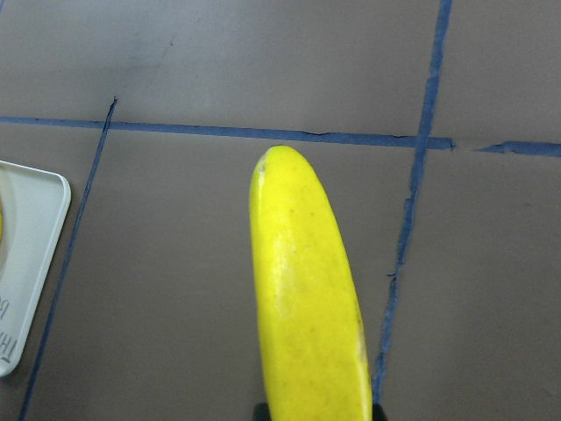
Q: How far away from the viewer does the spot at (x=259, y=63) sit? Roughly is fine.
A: approx. 436 mm
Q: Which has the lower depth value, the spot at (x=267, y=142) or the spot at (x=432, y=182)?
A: the spot at (x=432, y=182)
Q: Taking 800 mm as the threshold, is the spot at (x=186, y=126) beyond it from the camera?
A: nope
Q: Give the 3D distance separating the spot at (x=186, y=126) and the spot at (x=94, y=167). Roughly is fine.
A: approx. 152 mm
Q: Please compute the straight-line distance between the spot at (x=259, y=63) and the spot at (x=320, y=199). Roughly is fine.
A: approx. 309 mm
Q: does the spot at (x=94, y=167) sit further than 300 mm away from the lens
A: yep
